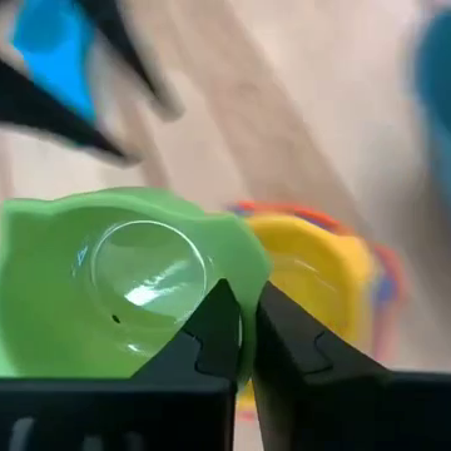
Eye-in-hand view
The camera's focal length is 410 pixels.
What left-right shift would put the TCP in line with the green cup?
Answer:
From here, 36 mm to the left.
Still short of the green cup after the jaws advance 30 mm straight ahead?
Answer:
No.
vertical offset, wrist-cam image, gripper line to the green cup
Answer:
That's 4 mm up, gripper frame.
